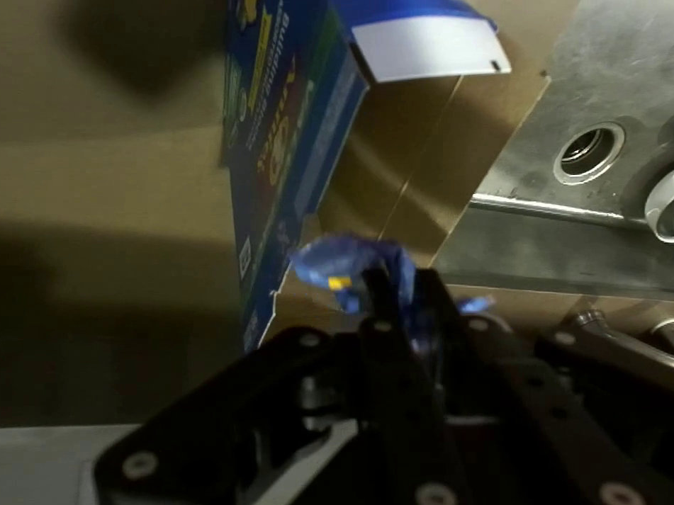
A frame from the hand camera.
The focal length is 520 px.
Query: How far off is pixel (266, 196) from whoever took this picture?
A: 46.1 cm
B: 27.0 cm
C: 15.9 cm
D: 9.3 cm
Result: B
Query: Please estimate how far pixel (473, 280) lies from pixel (405, 302).
A: 200.0 cm
B: 57.9 cm
C: 107.6 cm
D: 31.2 cm
Result: B
Query: Is pixel (405, 302) nearer the camera than pixel (196, 98), or is it the reverse?
A: pixel (405, 302)
B: pixel (196, 98)
Result: A
Query: I want to know how far pixel (174, 377) is from the camera.
A: 97.8 cm
B: 156.0 cm
C: 38.4 cm
D: 61.2 cm
Result: D
